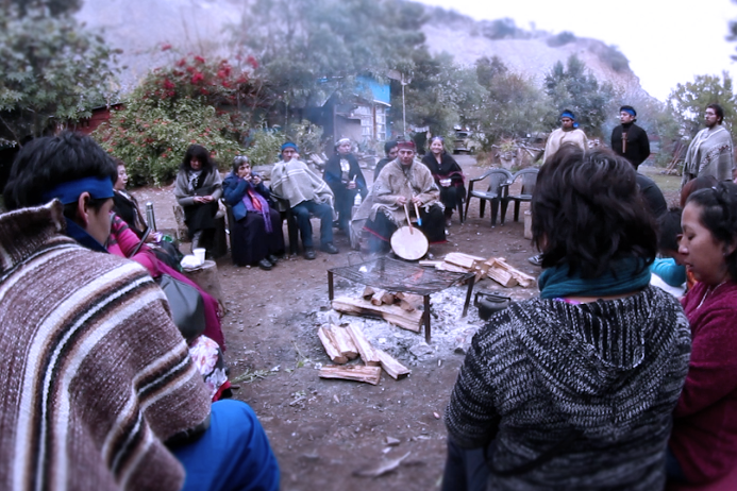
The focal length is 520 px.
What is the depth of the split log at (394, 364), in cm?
336.4
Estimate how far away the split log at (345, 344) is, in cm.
364.4
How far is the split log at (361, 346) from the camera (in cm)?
360.1
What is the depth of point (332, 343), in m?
3.600
